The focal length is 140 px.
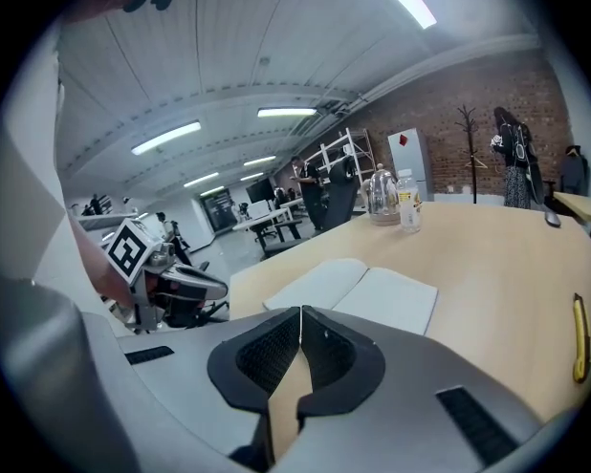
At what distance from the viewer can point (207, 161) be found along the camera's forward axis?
3524mm

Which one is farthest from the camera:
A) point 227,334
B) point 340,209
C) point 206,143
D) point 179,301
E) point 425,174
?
point 206,143

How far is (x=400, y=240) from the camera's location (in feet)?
1.217

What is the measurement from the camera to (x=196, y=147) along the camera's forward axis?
269.6 centimetres

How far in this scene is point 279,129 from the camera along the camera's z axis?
338.1 centimetres

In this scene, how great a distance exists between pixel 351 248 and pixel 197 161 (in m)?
4.546

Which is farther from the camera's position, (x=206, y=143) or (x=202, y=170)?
(x=202, y=170)

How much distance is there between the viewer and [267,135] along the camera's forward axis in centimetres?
348.0

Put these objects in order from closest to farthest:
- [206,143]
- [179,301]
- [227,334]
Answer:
[227,334] → [179,301] → [206,143]

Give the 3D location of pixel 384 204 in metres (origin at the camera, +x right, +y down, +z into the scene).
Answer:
(0.338, -0.125, 0.490)

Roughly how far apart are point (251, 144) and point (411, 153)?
388.2cm

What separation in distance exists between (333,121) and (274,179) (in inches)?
117.47

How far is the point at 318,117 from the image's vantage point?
9.639ft

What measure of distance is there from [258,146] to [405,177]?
15.273 ft

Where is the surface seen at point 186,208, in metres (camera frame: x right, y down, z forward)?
(-3.664, -0.945, 4.218)

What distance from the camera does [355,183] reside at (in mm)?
698

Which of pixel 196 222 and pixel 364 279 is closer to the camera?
pixel 364 279

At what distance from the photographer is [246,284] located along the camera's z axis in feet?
1.425

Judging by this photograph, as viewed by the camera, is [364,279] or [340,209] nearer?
[364,279]

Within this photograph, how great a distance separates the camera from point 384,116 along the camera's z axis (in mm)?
2151

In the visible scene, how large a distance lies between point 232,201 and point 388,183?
512.6cm

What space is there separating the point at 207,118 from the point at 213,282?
3124 millimetres

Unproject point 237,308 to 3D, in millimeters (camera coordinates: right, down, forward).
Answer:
(-147, 181, 330)
